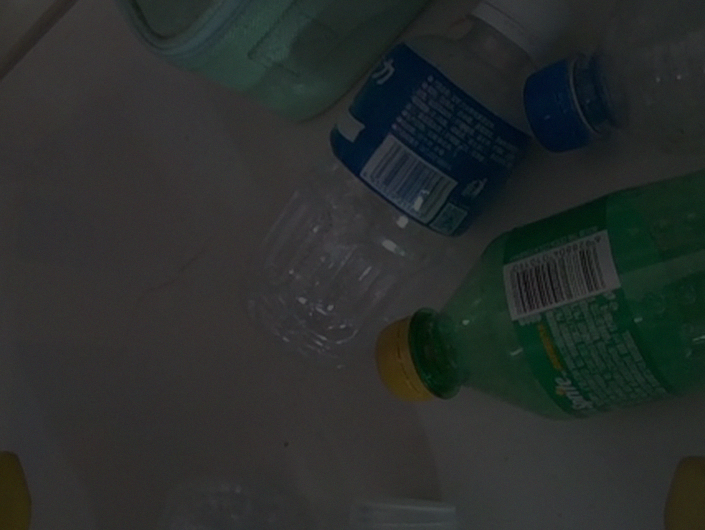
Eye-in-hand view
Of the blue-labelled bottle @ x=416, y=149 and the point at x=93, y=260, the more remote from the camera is the point at x=93, y=260.
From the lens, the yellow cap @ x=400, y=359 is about 22cm away.
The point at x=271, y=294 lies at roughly 25cm from the camera.
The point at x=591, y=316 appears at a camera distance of 17cm.
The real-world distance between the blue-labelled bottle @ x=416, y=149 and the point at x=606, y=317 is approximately 8cm.
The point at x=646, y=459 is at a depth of 21cm.
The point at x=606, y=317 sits 17cm from the camera.
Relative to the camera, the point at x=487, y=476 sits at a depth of 24cm.
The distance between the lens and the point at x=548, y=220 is 19cm.
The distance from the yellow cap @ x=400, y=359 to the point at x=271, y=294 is 6cm.
